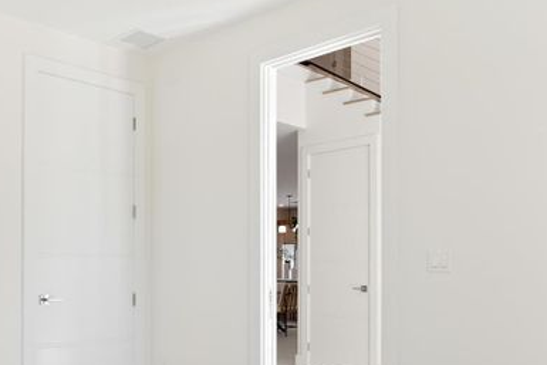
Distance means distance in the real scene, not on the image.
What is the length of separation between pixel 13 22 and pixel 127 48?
2.97ft

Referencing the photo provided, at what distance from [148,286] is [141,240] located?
0.34 metres

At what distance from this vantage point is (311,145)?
7232 millimetres

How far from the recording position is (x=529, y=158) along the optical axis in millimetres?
3134

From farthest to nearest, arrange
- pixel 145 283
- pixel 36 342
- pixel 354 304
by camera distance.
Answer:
pixel 354 304
pixel 145 283
pixel 36 342

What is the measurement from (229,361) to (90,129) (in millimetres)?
1837

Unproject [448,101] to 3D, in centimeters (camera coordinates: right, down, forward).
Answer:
(81, -37, 341)

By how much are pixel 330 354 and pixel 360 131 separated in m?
2.29

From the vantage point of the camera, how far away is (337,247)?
698 cm

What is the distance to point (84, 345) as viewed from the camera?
4.29 meters

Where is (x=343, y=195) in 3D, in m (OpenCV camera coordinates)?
(0.68, 0.15, 6.99)

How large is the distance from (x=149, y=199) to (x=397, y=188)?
202cm

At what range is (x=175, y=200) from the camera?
4683 mm

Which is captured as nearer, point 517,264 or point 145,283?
point 517,264

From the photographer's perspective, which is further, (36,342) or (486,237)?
(36,342)

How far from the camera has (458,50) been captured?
3408 millimetres

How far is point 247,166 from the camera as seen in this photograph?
4266mm

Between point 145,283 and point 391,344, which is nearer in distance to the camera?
point 391,344

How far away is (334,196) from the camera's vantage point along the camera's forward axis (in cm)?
705

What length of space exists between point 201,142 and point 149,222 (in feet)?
2.42

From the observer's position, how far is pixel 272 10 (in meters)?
4.22

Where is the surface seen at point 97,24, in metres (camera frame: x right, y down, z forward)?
(-1.15, -1.01, 4.29)

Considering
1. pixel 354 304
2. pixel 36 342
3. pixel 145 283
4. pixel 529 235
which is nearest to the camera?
pixel 529 235
